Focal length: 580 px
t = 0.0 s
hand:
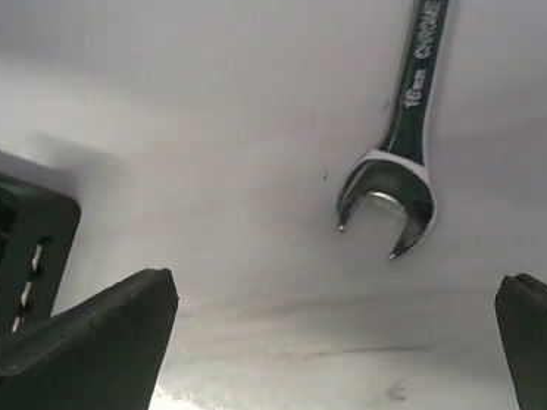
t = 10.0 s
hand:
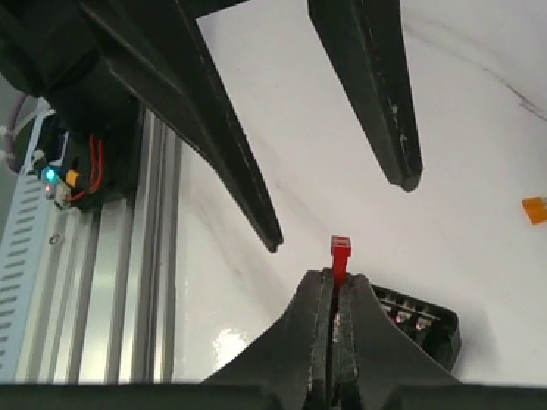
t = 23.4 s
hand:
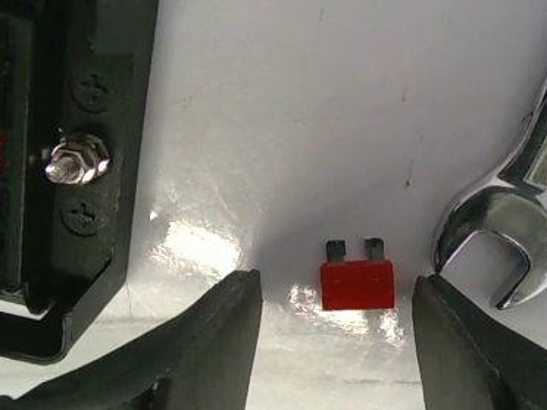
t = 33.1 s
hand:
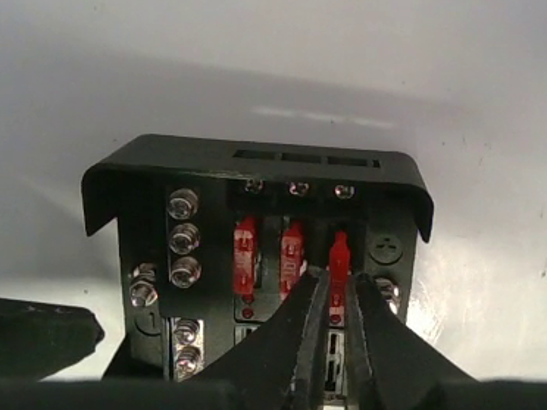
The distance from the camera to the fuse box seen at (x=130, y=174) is 15.0 cm.
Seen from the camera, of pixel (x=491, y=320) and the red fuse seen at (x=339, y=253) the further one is pixel (x=491, y=320).
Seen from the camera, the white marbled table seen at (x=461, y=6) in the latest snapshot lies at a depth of 15.2 cm.
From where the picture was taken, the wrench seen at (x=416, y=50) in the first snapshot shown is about 18.5 cm away.
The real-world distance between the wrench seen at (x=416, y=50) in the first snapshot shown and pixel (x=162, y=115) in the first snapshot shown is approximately 9.1 cm.
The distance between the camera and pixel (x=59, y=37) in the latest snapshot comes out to 17.0 cm.
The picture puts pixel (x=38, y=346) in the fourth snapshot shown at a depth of 16.7 cm.
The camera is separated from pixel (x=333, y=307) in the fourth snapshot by 15.5 cm.
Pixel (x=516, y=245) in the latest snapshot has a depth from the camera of 17.3 cm.
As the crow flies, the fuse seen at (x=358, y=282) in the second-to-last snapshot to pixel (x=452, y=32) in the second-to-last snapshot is 6.4 cm.
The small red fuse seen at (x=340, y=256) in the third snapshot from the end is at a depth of 14.2 cm.
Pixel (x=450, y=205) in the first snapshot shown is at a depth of 18.3 cm.
